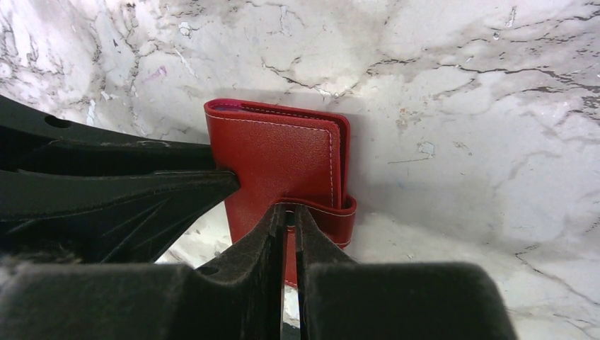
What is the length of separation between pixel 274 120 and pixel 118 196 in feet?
0.238

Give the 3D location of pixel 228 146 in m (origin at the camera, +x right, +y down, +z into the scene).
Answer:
(-0.038, -0.013, 0.157)

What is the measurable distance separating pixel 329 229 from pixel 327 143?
43 mm

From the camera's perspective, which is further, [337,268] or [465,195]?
[465,195]

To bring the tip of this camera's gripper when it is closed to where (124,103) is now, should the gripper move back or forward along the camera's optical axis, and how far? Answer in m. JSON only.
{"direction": "forward", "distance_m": 0.058}

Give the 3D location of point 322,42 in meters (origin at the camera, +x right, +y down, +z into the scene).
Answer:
(0.008, -0.053, 0.125)

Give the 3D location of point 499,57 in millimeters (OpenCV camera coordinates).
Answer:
(65, -38, 99)

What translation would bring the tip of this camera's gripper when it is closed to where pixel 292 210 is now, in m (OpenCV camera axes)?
(0.001, 0.000, 0.004)

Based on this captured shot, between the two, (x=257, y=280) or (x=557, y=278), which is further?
(x=557, y=278)

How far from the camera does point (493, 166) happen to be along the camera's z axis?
11.6cm

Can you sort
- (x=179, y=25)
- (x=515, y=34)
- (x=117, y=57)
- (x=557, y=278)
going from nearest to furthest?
(x=515, y=34) < (x=557, y=278) < (x=179, y=25) < (x=117, y=57)

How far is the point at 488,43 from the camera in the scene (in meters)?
0.099

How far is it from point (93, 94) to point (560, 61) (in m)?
0.264

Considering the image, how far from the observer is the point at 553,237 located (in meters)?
0.118

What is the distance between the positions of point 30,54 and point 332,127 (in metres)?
0.257

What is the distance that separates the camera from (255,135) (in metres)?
0.147

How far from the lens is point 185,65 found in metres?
0.166

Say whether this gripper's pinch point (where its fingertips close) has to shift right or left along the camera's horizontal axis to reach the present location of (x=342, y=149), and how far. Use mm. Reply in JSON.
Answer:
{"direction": "right", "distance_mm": 23}

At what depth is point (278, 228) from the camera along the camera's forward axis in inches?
4.49

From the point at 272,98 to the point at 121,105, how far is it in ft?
0.418

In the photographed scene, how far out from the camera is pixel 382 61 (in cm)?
11.7

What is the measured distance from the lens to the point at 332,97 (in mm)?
134

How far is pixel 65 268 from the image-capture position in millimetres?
34

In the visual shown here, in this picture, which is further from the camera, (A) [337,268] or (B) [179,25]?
(B) [179,25]

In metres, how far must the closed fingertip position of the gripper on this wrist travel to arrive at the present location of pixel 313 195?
0.013

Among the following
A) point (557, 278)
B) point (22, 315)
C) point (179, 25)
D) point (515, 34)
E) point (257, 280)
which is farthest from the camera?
point (179, 25)
